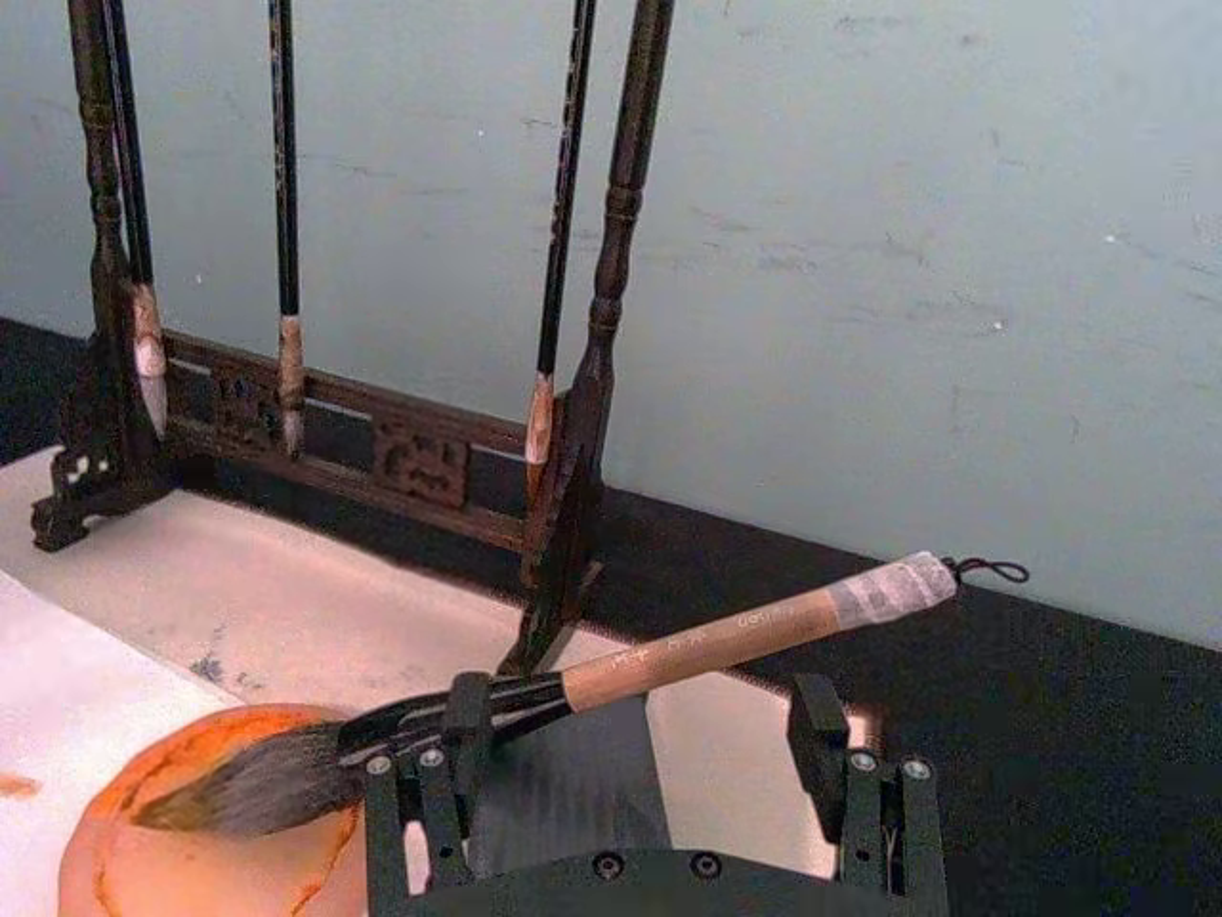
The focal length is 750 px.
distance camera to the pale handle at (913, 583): 8.1 inches
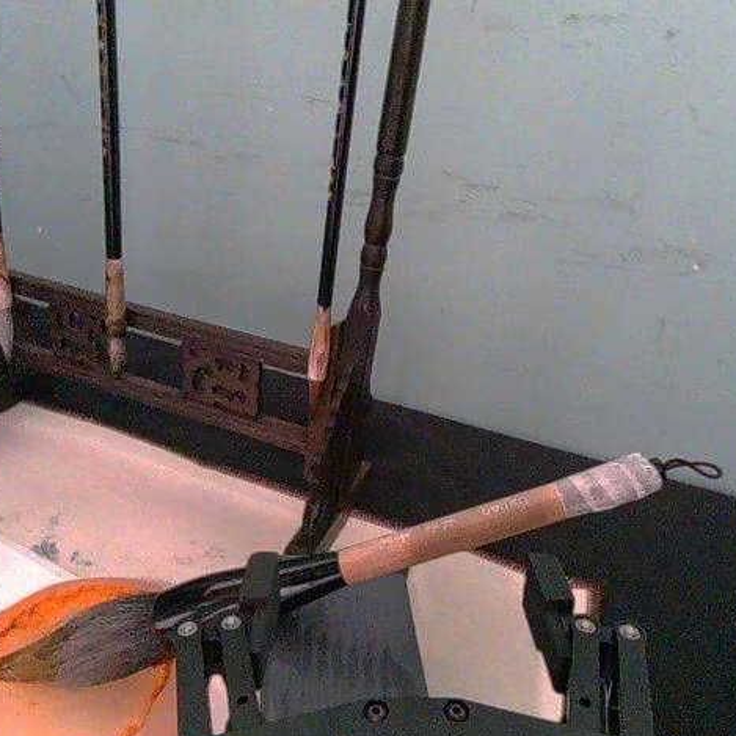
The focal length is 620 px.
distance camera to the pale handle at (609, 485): 8.1 inches
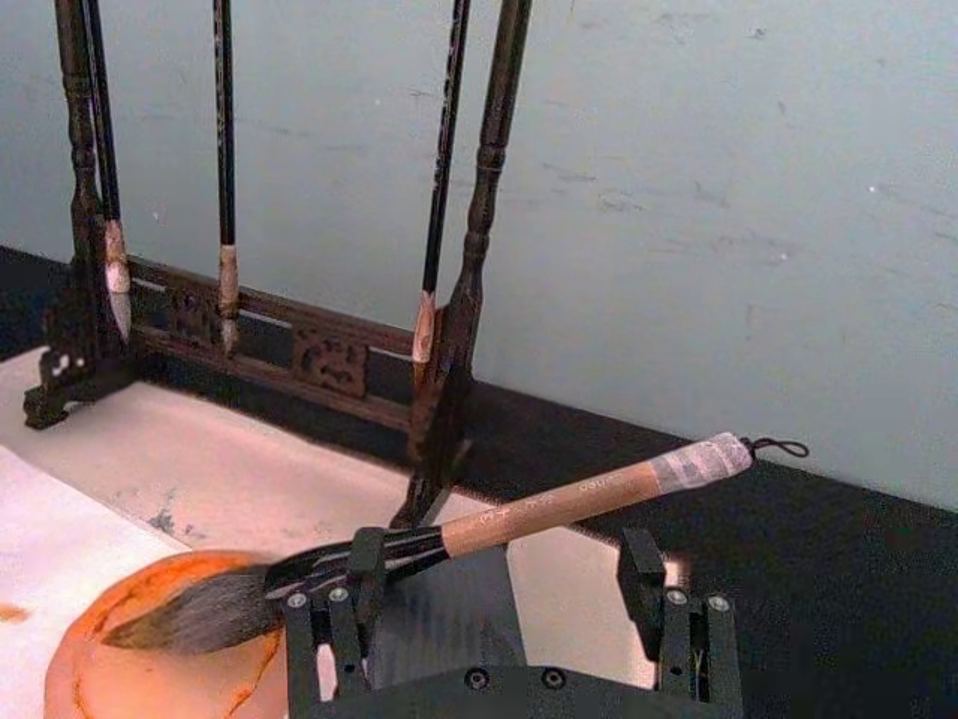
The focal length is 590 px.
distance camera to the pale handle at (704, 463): 8.1 inches
